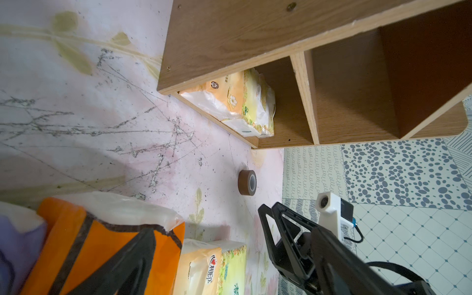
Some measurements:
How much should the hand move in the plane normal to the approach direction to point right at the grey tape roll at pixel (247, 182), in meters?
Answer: Move 0.034 m right and 0.156 m down.
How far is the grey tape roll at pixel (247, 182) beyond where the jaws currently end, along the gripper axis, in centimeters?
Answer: Looks like 23.7 cm.
